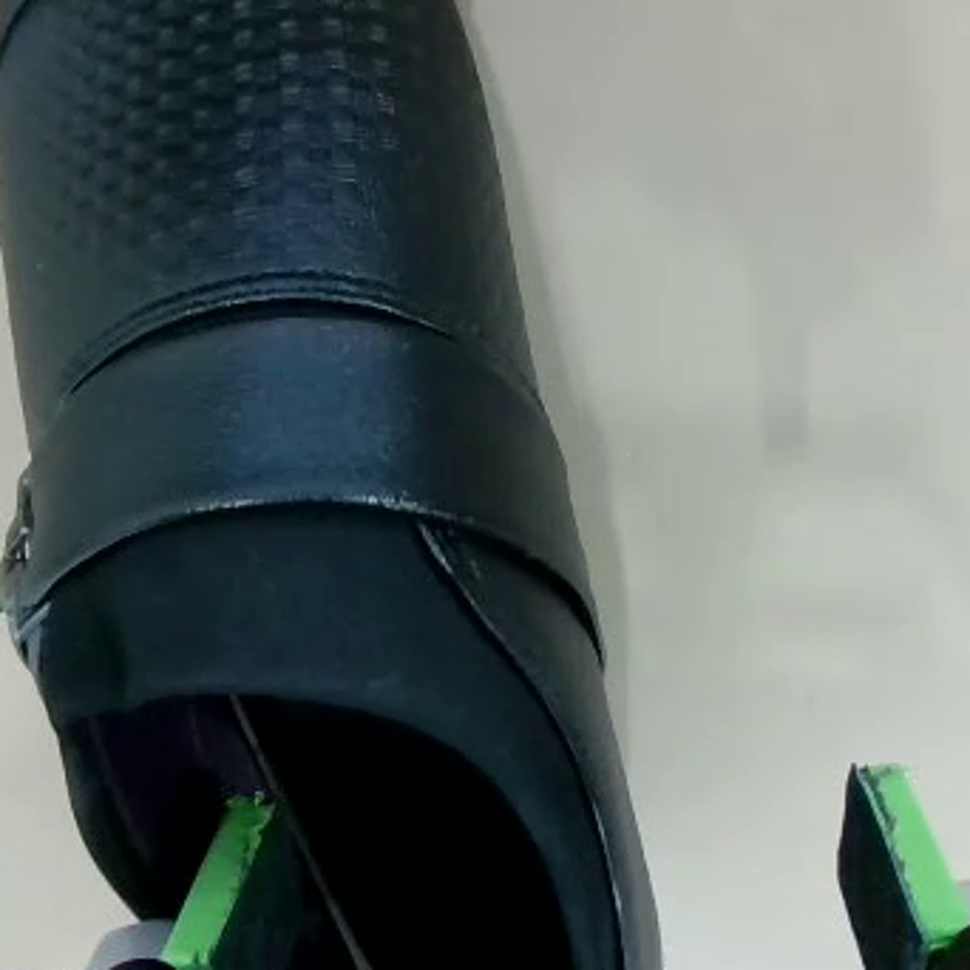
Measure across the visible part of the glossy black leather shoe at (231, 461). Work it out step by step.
Real size ≈ 6.1 cm
Endpoints: (22, 503), (537, 401)
Size in the image = √((537 − 22)² + (503 − 401)²) = 525 px
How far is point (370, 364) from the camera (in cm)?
10.6
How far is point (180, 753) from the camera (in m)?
0.12
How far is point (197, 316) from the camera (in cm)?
10.8
